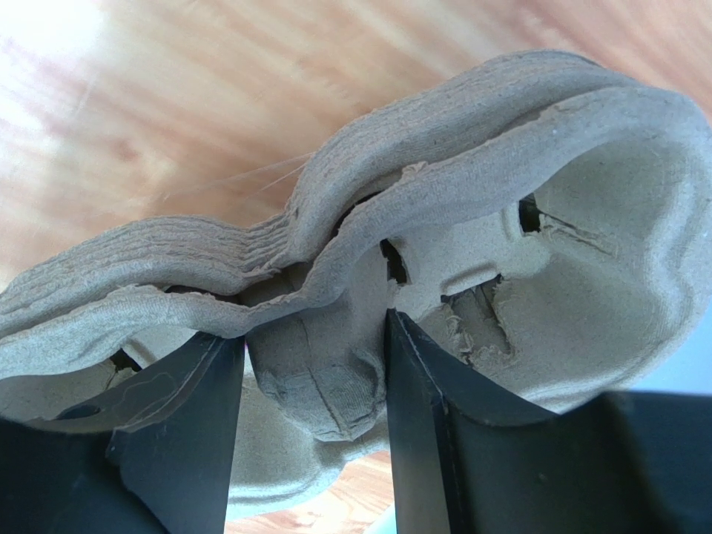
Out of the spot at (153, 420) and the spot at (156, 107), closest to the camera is the spot at (153, 420).
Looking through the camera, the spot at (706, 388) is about 299 mm away.
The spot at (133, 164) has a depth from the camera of 199 mm.
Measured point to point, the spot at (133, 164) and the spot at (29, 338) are 101 mm apart.
